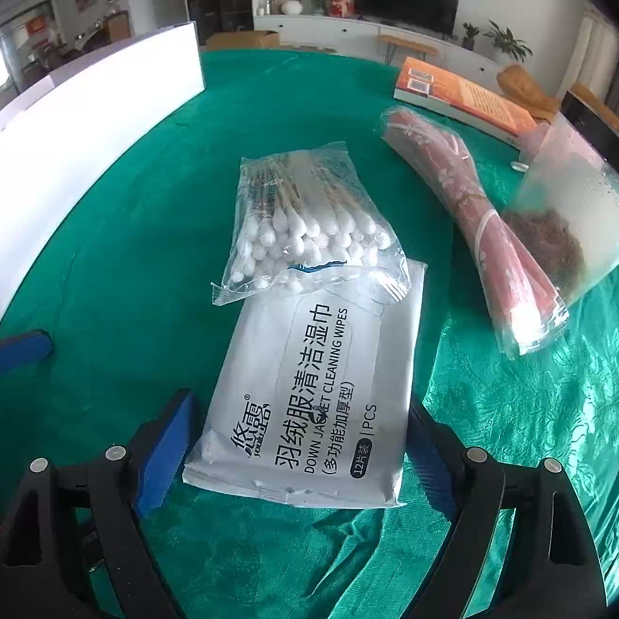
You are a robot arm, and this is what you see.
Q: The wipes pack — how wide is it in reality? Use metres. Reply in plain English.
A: The physical width of the wipes pack comes out to 0.073 meters.
